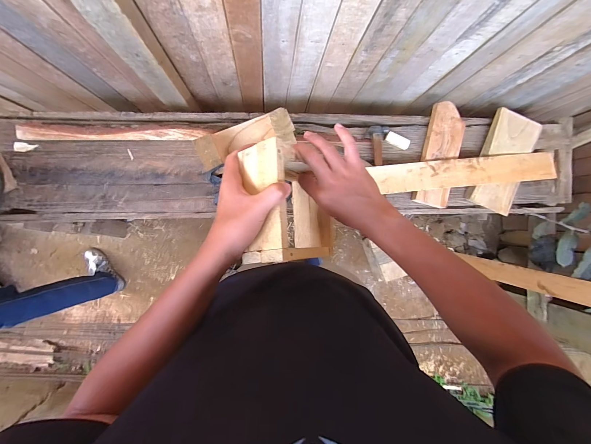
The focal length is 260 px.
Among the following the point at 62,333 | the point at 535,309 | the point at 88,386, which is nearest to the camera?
the point at 88,386

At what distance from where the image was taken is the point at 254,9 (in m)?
0.570

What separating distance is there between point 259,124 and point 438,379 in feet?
5.775

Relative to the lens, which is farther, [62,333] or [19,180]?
[62,333]

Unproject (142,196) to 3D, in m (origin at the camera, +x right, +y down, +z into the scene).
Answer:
(-0.488, -0.081, 0.841)

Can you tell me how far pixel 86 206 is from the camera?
83.0 cm

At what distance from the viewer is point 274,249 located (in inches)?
12.31

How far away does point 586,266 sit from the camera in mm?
973

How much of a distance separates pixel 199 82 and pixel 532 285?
1.555m

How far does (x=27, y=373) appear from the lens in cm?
138.1

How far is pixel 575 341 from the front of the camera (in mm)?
1111

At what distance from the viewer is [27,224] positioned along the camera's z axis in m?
0.955

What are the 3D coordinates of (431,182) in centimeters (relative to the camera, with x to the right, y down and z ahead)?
(45.1, -13.2, 87.5)

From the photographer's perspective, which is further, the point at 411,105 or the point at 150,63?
the point at 411,105

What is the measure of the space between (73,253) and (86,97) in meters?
0.910

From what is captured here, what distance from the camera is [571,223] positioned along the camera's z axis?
1.036 m

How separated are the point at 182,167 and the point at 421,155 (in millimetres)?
813

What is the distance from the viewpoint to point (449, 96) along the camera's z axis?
963 mm

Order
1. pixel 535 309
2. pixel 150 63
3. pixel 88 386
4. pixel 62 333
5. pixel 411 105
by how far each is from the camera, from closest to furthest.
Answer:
1. pixel 88 386
2. pixel 150 63
3. pixel 411 105
4. pixel 535 309
5. pixel 62 333

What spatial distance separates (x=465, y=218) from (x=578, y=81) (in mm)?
789

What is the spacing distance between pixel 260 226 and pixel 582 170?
65.84 inches

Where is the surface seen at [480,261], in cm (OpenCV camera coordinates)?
(95.4, 20.5, 135.8)

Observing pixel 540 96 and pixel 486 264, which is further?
pixel 486 264
